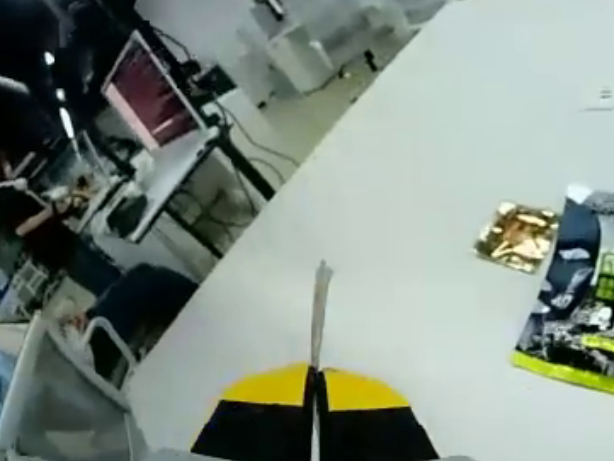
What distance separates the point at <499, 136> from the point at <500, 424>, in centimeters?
30.3 cm.
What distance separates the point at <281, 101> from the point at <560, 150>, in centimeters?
401.6 cm.
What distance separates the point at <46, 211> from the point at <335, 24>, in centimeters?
231.1 cm.
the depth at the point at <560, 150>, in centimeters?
28.1 cm.
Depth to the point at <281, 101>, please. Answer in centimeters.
399.5 cm.
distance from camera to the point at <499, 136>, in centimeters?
35.4 cm.
